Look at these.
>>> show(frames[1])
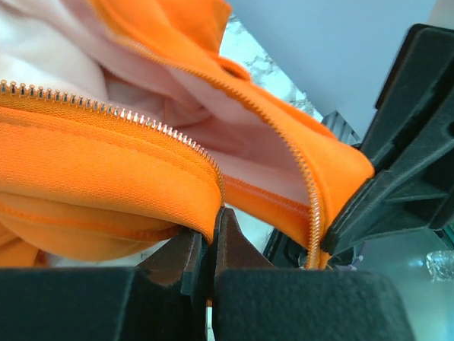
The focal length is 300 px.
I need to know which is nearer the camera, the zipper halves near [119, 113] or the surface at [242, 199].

The zipper halves near [119, 113]

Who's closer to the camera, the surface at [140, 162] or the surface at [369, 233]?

The surface at [140, 162]

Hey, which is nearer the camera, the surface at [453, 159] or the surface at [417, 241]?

The surface at [453, 159]

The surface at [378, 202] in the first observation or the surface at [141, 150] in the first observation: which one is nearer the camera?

The surface at [141, 150] in the first observation

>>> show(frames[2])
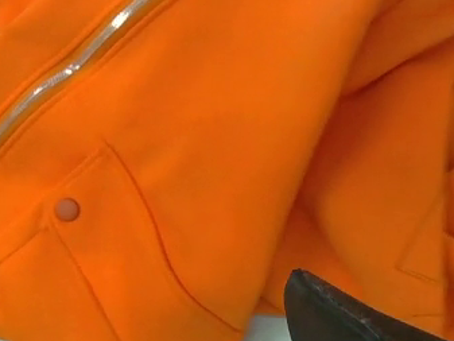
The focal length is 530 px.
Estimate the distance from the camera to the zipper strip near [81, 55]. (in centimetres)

34.3 centimetres

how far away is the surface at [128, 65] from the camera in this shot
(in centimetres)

33.2 centimetres

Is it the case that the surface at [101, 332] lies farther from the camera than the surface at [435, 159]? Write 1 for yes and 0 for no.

1

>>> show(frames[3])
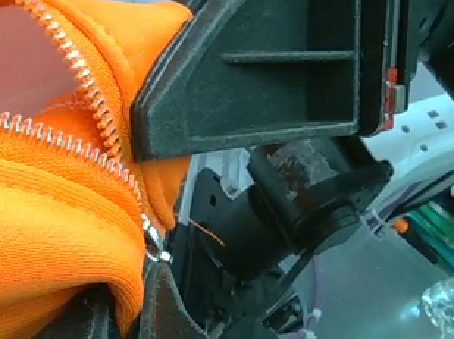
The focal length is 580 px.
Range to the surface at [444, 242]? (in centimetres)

89.0 centimetres

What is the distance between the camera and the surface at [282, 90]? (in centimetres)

17.8 centimetres

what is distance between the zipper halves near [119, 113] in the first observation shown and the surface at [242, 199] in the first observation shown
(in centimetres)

9.6 centimetres

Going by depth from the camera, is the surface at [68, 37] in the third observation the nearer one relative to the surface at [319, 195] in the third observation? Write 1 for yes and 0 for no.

1

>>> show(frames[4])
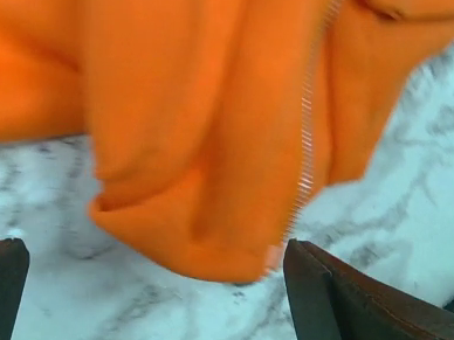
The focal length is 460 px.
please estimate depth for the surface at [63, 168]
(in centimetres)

24.0 centimetres

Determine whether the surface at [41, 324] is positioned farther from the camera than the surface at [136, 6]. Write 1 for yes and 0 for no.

1

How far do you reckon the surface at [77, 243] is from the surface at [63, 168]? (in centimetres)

4.1 centimetres

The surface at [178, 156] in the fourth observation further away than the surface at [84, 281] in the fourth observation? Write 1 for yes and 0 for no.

0

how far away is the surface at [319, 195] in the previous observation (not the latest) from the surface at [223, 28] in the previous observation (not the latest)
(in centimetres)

24.2 centimetres

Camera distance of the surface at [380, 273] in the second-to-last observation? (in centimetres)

71.4 centimetres

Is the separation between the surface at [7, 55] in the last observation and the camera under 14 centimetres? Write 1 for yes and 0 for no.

0

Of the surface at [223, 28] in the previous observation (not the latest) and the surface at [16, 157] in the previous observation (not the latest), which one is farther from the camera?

The surface at [223, 28] in the previous observation (not the latest)

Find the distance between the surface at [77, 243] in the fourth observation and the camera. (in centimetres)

23.8 centimetres

